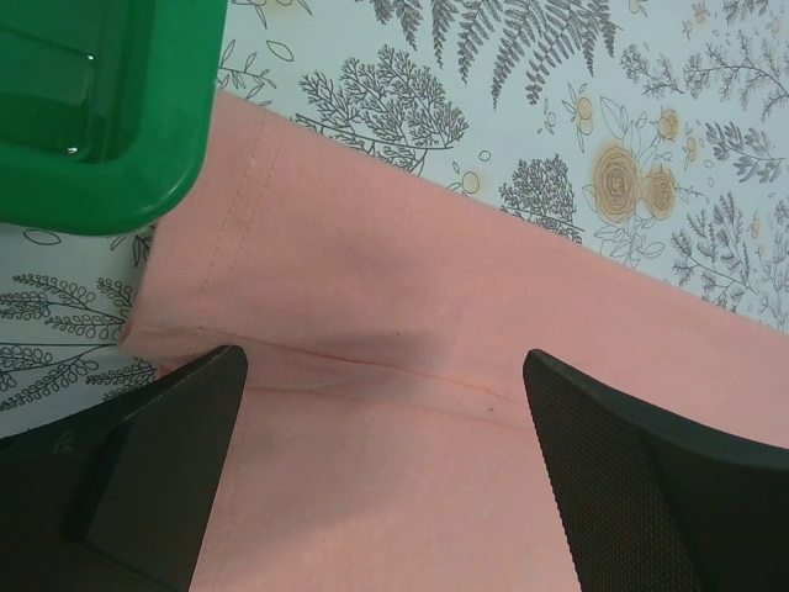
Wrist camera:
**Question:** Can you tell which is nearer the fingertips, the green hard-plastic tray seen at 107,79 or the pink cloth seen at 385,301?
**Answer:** Given the green hard-plastic tray seen at 107,79 and the pink cloth seen at 385,301, the closer one to the gripper is the pink cloth.

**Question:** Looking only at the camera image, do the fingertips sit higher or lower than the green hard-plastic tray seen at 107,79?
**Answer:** In the camera image, the fingertips appear lower than the green hard-plastic tray seen at 107,79.

